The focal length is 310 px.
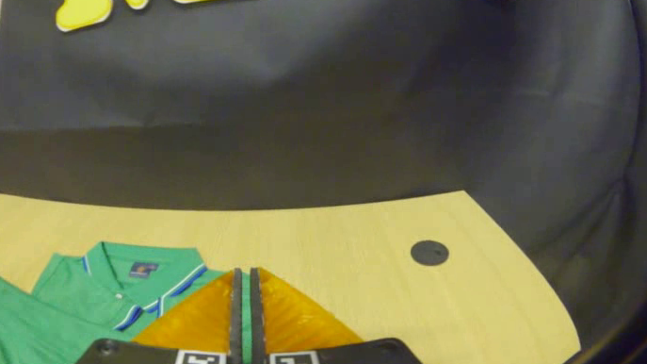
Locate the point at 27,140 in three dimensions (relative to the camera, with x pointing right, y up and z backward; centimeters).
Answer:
(-49.2, 5.9, -32.5)

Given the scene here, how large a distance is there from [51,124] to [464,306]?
0.65 meters

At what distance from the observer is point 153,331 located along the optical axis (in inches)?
3.22

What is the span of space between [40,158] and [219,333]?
52.4cm

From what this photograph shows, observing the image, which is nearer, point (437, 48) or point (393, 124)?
point (437, 48)

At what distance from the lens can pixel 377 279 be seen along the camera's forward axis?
0.35 metres

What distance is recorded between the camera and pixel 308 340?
9.0 cm

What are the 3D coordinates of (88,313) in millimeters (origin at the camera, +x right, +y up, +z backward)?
(-246, -189, -238)

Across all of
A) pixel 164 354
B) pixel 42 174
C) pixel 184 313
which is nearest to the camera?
pixel 164 354

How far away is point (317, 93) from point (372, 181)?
0.18 metres

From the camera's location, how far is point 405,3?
0.31 m

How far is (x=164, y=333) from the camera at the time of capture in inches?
3.24

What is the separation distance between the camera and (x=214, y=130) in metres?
0.37

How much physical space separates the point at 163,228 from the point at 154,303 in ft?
0.53

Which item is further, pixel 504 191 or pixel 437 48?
pixel 504 191

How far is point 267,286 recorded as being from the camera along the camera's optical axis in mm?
131

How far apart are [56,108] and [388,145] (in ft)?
1.67

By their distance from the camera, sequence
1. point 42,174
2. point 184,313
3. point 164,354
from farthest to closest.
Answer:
point 42,174 > point 184,313 > point 164,354

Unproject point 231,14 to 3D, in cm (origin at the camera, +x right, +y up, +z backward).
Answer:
(-10.1, 22.4, -29.5)

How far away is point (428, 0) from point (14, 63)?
2.137 feet

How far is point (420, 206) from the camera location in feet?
1.60

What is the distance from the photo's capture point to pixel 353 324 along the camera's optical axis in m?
0.29
